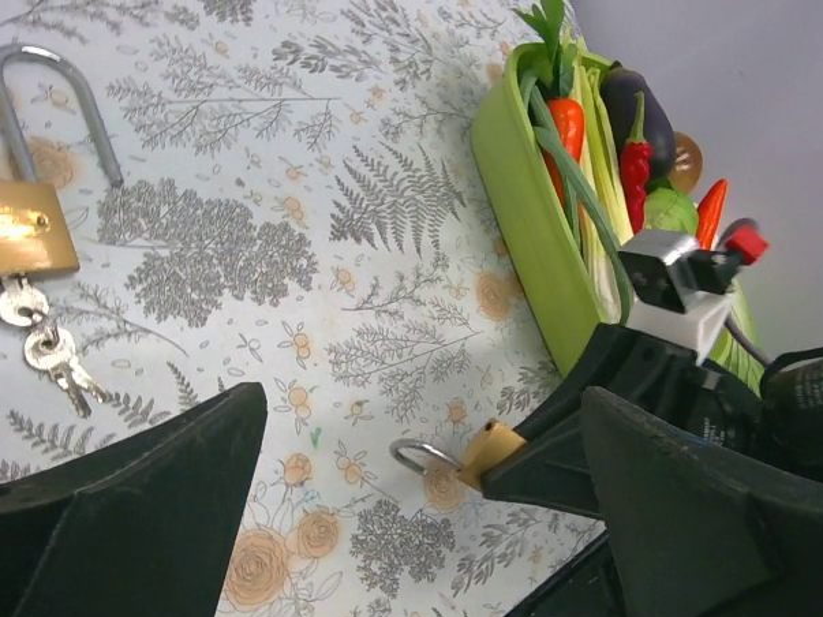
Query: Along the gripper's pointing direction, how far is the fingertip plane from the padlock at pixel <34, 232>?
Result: About 114 millimetres.
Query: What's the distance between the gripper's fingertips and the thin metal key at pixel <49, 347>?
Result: About 208 millimetres.
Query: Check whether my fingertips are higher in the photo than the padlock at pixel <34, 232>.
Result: No.
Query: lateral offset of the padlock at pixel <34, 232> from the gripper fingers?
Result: 185 millimetres to the left.
